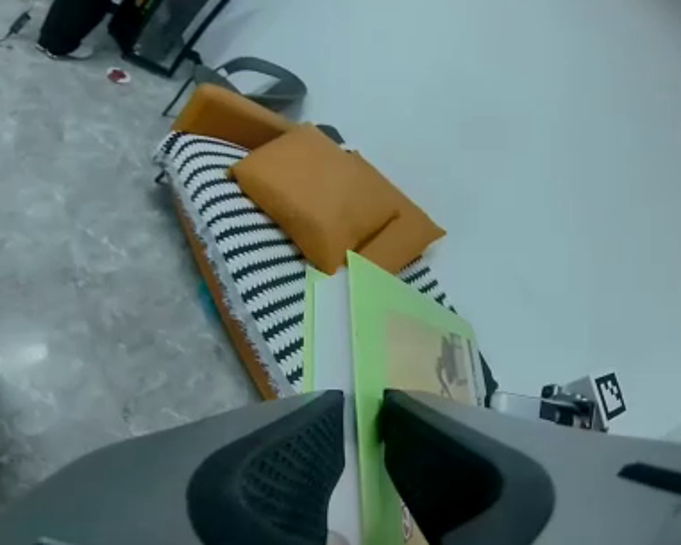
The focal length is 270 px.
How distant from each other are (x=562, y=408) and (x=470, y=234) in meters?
0.970

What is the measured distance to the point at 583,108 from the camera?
774 mm

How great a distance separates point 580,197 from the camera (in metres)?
0.845

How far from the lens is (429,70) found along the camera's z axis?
1.074m

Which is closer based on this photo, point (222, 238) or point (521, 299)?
point (222, 238)

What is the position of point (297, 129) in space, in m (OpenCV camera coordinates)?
(-0.175, -0.559, 0.980)

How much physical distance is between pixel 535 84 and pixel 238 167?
50.61 inches

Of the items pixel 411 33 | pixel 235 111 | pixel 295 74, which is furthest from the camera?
pixel 295 74

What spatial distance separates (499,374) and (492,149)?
1.011 m

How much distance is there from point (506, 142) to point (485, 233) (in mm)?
416

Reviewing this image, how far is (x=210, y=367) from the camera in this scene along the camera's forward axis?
0.893m

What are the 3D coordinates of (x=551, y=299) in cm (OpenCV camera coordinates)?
(87.6, 12.3, 94.3)

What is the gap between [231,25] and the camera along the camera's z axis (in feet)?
5.624

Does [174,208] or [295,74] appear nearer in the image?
[174,208]

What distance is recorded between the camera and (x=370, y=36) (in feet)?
3.889

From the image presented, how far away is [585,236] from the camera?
0.850 meters

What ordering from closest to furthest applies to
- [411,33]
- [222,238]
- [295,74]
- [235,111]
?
[222,238], [235,111], [411,33], [295,74]

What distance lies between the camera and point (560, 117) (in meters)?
0.833

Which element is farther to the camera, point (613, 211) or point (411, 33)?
point (411, 33)

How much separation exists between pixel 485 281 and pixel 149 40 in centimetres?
255.0

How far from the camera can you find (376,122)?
1.237m

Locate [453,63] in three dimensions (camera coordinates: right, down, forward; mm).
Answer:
(523, -997, 1014)

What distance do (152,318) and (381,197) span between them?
91.2 centimetres
